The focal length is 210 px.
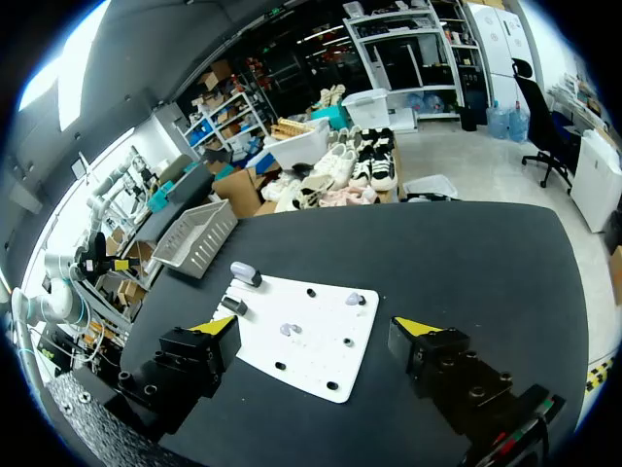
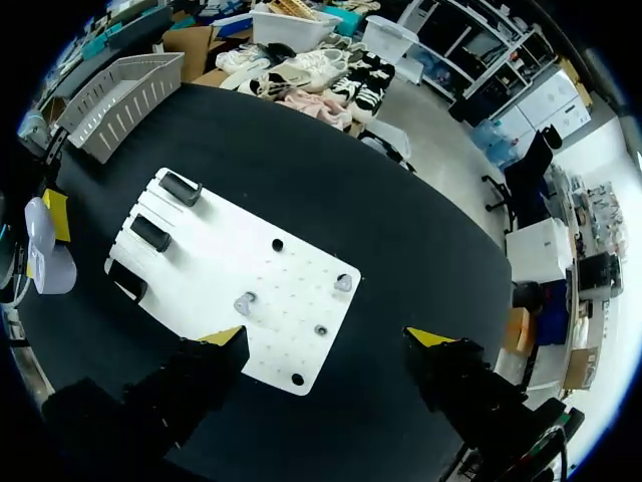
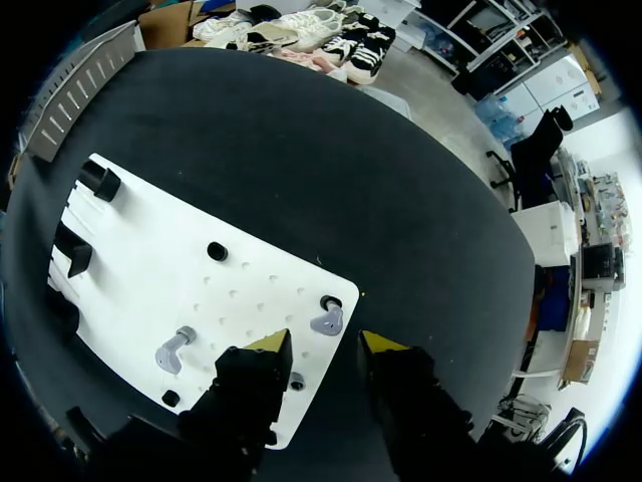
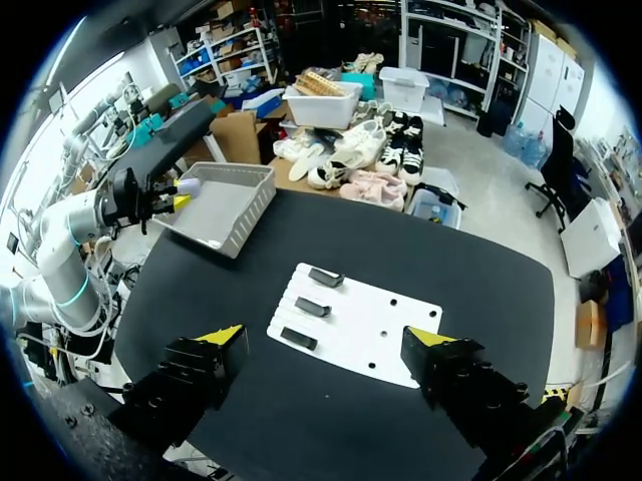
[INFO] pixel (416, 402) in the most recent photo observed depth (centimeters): 28
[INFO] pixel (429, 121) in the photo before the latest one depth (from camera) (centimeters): 129
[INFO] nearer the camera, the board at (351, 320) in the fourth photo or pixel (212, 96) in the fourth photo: board at (351, 320) in the fourth photo
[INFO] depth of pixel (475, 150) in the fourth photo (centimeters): 170
